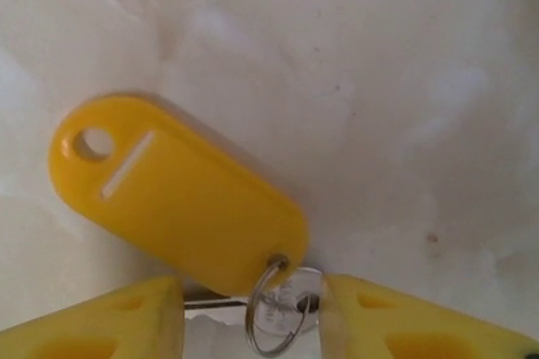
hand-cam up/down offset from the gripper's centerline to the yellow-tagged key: up 2 cm
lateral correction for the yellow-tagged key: left
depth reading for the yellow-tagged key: 9 cm
